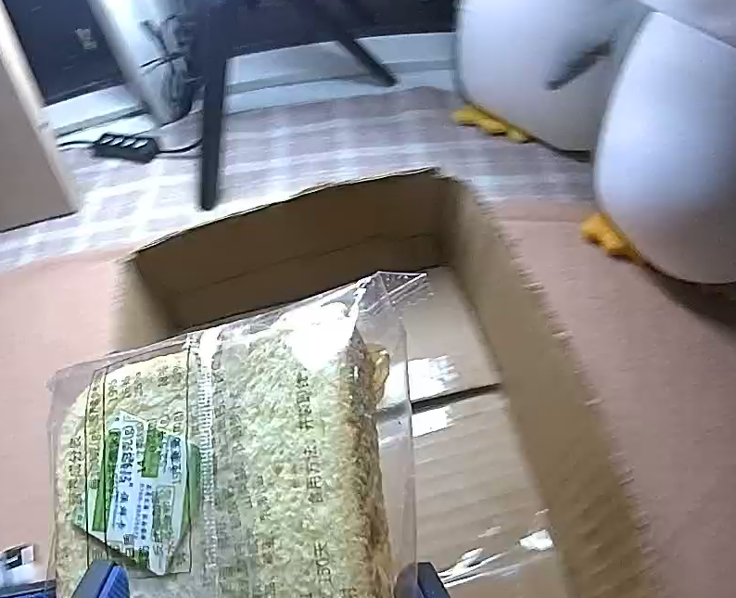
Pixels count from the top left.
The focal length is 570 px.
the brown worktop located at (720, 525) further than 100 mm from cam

Yes

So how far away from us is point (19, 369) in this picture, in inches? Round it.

12 in

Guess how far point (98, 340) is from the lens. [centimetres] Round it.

31 cm

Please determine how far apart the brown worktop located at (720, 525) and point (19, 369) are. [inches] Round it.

16 in

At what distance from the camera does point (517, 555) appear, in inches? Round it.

8 in

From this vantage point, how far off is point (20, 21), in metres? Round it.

0.41 m

